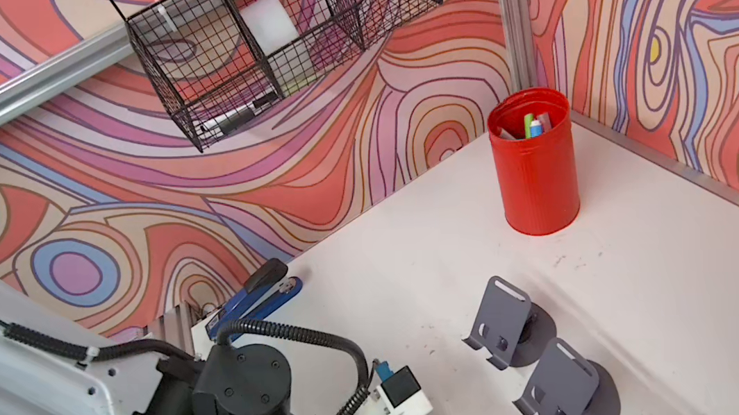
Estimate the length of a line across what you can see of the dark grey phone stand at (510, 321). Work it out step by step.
Actual size ≈ 7.9 cm
Edge pixels: (489, 351), (529, 297)
Size in pixels = √((529 - 489)² + (351 - 297)²) = 67 px
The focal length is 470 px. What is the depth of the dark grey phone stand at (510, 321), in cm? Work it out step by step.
Depth = focal length · actual size / size in pixels = 470 · 7.9 / 67 = 55.4 cm
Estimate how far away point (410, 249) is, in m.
0.725
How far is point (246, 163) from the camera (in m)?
0.747
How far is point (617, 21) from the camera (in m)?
0.668
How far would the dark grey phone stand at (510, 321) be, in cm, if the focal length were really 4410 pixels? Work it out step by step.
Depth = focal length · actual size / size in pixels = 4410 · 7.9 / 67 = 520.0 cm
